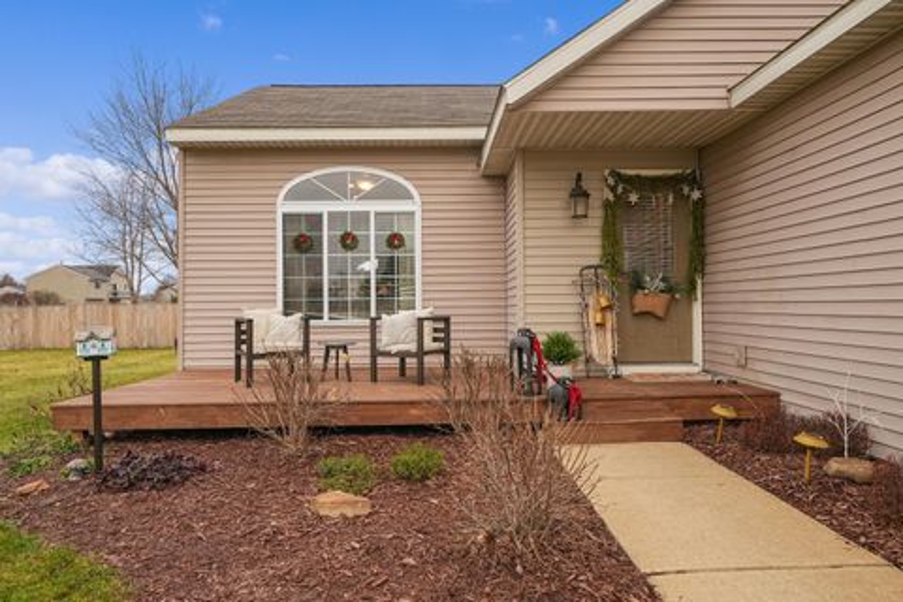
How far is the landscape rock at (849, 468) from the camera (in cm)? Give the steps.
Opposite edges: (824, 464), (874, 474)
Real span ≈ 30.1 cm
Apparent span = √((874 − 824)² + (474 − 464)²) = 51 px
Focal length ≈ 600 px
Distance = focal length × real span / apparent span = 600 × 30.1 / 51 = 354.1 cm
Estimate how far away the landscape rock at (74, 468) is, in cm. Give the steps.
Opposite edges: (61, 471), (90, 471)
Real span ≈ 18.6 cm
Apparent span = 90 − 61 = 29 px
Distance = focal length × real span / apparent span = 600 × 18.6 / 29 = 384.8 cm
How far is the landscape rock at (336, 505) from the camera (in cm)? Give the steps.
Opposite edges: (308, 504), (372, 504)
Real span ≈ 32.8 cm
Apparent span = 372 − 308 = 64 px
Distance = focal length × real span / apparent span = 600 × 32.8 / 64 = 307.5 cm
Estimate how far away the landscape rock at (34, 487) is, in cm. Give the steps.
Opposite edges: (14, 493), (49, 483)
Real span ≈ 22.0 cm
Apparent span = √((49 − 14)² + (493 − 483)²) = 36 px
Distance = focal length × real span / apparent span = 600 × 22.0 / 36 = 366.7 cm
